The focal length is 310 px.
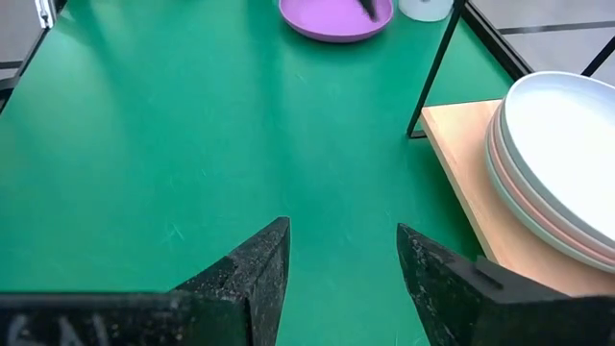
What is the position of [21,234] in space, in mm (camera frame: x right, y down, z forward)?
(-290, 62, 310)

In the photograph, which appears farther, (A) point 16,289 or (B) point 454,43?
(B) point 454,43

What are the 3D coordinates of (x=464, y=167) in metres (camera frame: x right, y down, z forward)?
(0.160, -0.006, 0.315)

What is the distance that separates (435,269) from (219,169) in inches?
12.47

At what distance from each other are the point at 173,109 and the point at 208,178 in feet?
0.425

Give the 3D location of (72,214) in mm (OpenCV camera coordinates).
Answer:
(-249, 43, 324)

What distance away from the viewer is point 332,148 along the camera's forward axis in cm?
38.5

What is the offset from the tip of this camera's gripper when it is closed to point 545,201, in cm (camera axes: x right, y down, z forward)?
(17.2, 0.2, 12.6)

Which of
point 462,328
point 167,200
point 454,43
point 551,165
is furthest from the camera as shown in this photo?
point 454,43

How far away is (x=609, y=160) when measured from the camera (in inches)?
11.07

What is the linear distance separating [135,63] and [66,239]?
284 mm

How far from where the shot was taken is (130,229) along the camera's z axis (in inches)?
12.48

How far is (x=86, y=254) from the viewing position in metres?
0.301

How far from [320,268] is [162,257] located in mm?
154

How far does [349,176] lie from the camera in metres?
0.361

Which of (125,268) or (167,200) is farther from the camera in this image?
(167,200)

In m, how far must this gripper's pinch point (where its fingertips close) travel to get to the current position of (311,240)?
0.212

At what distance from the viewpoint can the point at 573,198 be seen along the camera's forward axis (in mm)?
266

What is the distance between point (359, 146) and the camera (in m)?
0.387

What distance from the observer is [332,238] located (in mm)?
318

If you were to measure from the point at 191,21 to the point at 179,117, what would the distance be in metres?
0.234

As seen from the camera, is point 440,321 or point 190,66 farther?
point 190,66

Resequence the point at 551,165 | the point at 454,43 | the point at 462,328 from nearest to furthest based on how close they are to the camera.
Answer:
the point at 462,328
the point at 551,165
the point at 454,43

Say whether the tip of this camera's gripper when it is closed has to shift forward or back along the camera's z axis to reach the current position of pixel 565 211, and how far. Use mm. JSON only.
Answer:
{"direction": "forward", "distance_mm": 116}

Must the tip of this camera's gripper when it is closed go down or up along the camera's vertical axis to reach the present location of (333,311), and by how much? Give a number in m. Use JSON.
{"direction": "down", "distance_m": 0.105}

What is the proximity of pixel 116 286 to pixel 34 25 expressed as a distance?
0.555 m

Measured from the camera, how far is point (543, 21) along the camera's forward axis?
6.523ft
